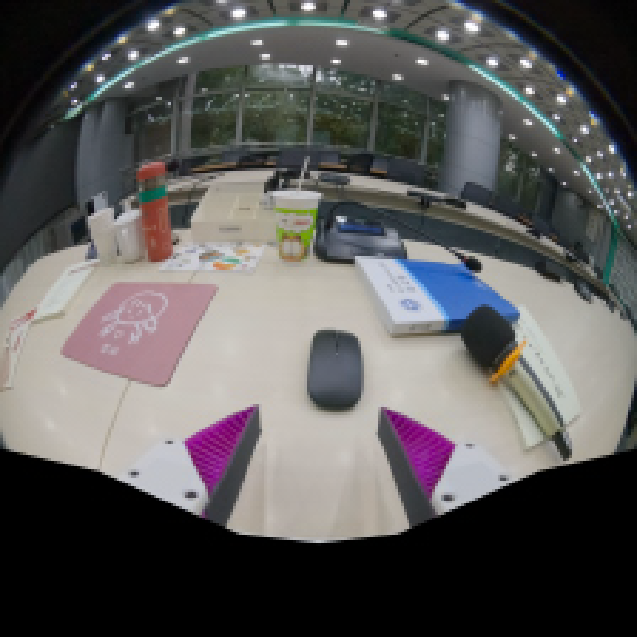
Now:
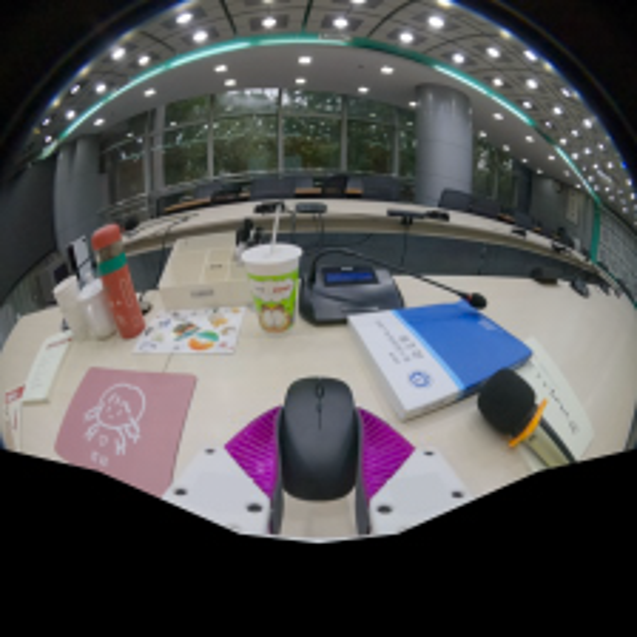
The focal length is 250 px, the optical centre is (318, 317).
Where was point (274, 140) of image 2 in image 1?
[304, 115]
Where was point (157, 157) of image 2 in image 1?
[185, 121]
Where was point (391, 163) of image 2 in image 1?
[419, 150]
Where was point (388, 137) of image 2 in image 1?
[418, 126]
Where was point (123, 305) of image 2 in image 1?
[157, 230]
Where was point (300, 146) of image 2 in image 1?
[329, 123]
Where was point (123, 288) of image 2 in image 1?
[160, 216]
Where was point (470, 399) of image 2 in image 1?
[456, 335]
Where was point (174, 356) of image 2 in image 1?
[199, 273]
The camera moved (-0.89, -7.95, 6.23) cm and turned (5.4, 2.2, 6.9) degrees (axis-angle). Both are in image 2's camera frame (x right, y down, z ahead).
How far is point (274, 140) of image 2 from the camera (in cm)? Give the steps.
In image 1: (304, 115)
Lens distortion: too large to triangulate
Estimated depth ≈ 390.8 cm
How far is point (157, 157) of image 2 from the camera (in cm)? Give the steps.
In image 1: (185, 121)
Lens distortion: too large to triangulate
Estimated depth ≈ 331.1 cm
